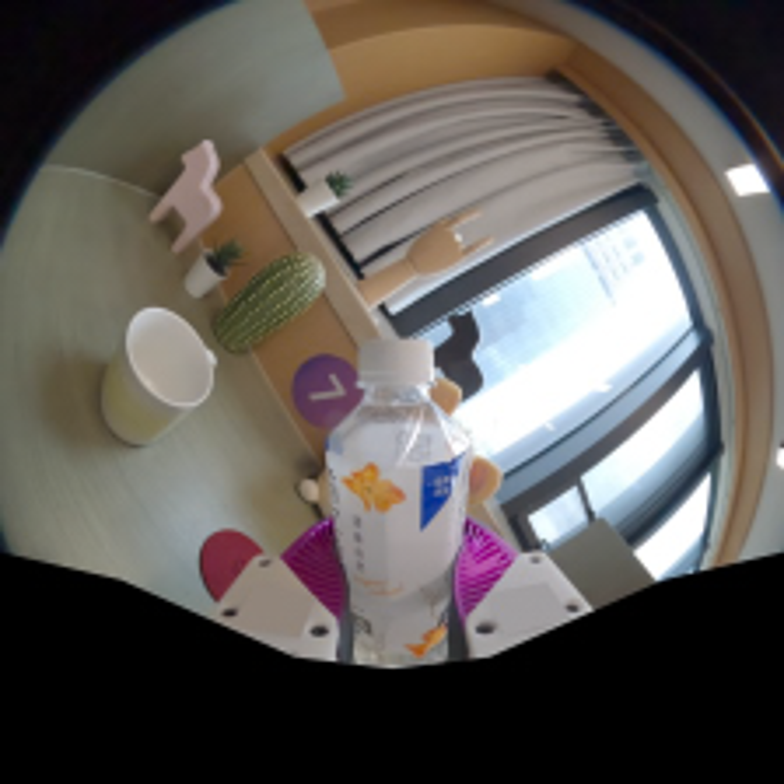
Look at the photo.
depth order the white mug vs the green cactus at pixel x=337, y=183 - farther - The green cactus
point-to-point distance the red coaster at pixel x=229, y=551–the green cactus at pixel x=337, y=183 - 54.9 cm
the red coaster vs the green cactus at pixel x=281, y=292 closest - The red coaster
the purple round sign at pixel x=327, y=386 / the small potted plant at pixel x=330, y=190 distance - 33.5 cm
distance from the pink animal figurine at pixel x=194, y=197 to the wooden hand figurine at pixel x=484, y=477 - 60.4 cm
